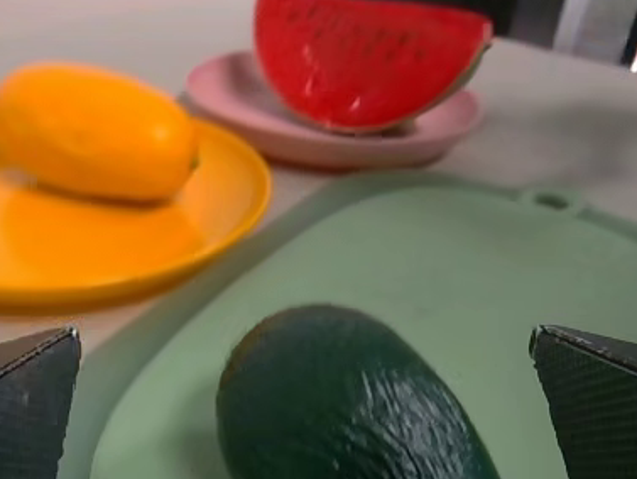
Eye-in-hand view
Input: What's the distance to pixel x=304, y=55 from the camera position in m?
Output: 0.446 m.
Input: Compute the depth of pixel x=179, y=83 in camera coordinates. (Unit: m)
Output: 0.483 m.
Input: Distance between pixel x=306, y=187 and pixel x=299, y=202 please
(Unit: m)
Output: 0.021 m.
